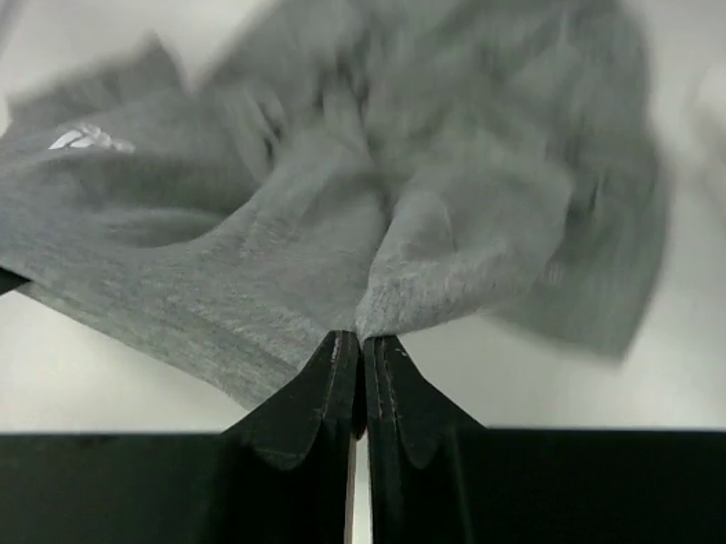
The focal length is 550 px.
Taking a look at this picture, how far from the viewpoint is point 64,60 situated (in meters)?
0.520

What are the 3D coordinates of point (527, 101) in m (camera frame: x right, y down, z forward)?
(0.111, -0.115, 0.365)

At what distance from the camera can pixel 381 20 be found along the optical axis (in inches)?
16.13

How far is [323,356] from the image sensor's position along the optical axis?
0.119m

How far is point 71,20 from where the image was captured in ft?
1.731

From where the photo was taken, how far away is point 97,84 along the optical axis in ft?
1.598

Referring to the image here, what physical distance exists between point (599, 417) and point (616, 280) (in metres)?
0.085

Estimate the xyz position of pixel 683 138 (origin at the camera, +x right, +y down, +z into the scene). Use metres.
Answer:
(0.209, -0.087, 0.351)

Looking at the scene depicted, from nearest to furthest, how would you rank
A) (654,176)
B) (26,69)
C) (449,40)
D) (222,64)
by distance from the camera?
1. (654,176)
2. (449,40)
3. (222,64)
4. (26,69)

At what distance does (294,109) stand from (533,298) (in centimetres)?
22.4

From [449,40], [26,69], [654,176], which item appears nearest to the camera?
[654,176]

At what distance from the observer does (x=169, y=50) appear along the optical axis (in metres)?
0.486

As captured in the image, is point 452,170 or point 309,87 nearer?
point 452,170

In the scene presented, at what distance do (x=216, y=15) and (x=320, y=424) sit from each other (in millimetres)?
484

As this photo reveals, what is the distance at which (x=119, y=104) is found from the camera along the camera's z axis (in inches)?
18.28

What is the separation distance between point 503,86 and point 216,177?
0.212 metres

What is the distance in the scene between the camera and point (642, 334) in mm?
336

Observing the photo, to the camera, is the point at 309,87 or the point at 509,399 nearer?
the point at 509,399

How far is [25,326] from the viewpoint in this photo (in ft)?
1.541

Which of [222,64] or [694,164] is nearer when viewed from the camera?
[694,164]

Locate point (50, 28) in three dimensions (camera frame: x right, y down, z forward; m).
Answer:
(-0.311, -0.243, 0.533)

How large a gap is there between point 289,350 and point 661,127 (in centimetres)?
29.0

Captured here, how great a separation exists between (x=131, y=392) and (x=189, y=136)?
206 mm
